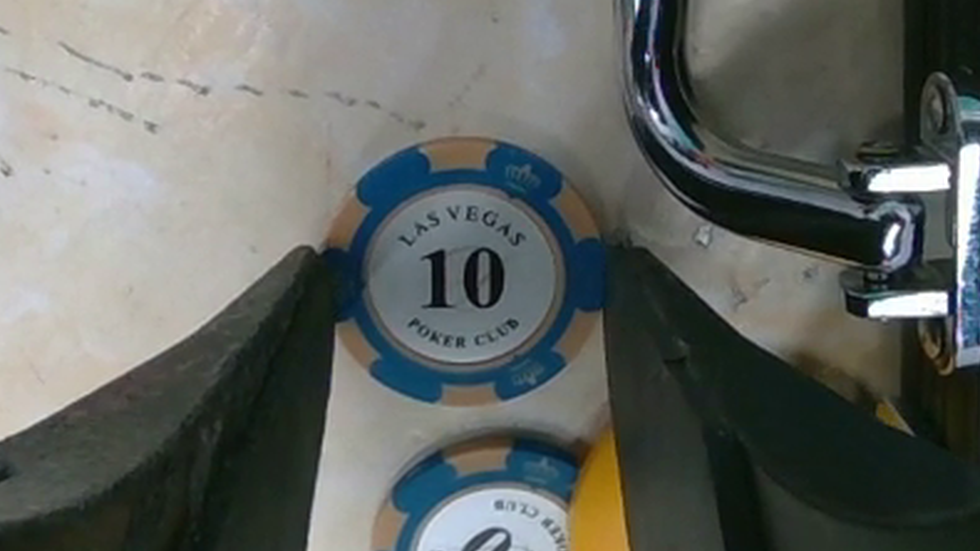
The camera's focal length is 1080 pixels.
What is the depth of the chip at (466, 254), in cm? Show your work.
True size ≈ 3.8 cm
Endpoints: (466, 140), (466, 403)
Size in pixels = 403 - 140 = 263 px
Distance = focal length · true size / size in pixels = 1080 · 3.8 / 263 = 15.6 cm
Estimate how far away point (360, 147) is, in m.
0.147
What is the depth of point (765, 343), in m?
0.156
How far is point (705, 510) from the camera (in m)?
0.077
